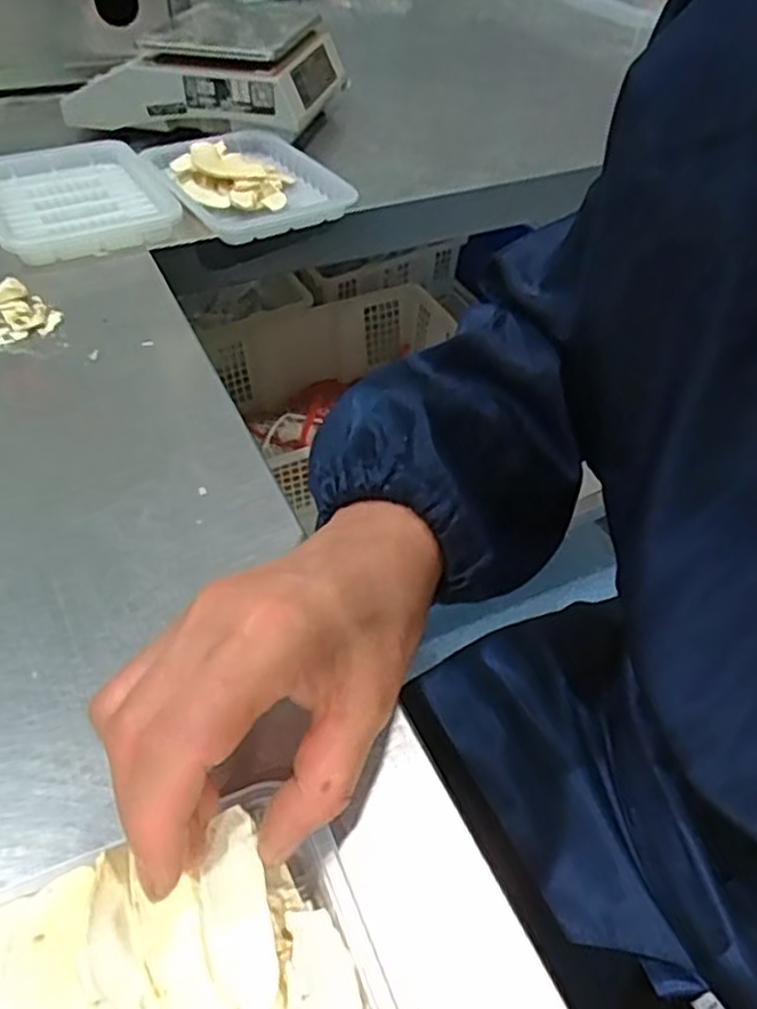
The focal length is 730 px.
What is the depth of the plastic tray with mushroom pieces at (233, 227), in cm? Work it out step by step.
Edge pixels: (143, 151), (357, 199)
Actual size: about 19.6 cm
Apparent size = sqrt((357 - 143)^2 + (199 - 151)^2) = 219 px
Depth = focal length * actual size / apparent size = 730 * 19.6 / 219 = 65.3 cm
